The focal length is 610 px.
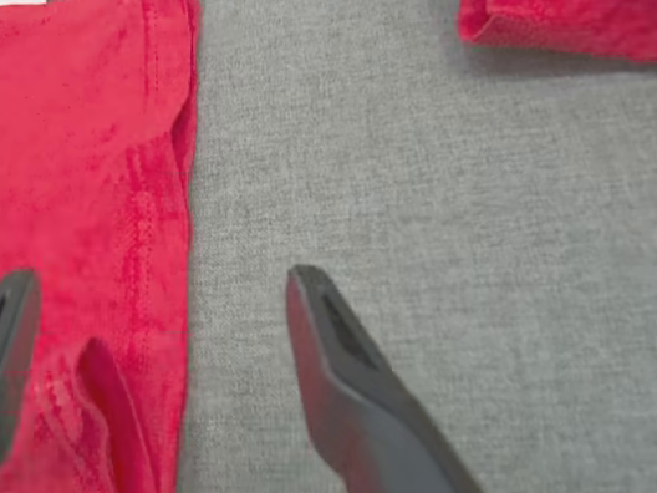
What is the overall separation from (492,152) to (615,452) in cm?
7.6

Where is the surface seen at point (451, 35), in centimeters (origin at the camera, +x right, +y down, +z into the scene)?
(3.4, -6.2, 19.6)

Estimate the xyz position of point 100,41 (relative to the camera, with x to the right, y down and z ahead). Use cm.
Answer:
(-7.7, -7.1, 19.8)

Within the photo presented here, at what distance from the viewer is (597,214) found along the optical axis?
17.2cm

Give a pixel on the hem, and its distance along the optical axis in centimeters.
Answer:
[166,145], 17.6 centimeters

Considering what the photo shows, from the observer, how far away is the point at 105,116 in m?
0.187

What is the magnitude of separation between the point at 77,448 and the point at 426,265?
9.8 centimetres

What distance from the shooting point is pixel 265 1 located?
20.6cm

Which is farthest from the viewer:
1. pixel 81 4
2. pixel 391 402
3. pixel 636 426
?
pixel 81 4

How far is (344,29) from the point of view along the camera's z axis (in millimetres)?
199

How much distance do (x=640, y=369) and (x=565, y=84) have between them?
3.04 inches

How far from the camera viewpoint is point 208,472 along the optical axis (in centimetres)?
14.9

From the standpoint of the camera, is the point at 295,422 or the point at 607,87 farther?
the point at 607,87

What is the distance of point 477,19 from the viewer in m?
0.176

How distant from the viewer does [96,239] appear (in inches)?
6.62

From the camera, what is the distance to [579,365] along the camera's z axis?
0.521 feet

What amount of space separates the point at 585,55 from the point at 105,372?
0.156 meters

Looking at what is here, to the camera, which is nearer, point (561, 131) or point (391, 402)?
point (391, 402)
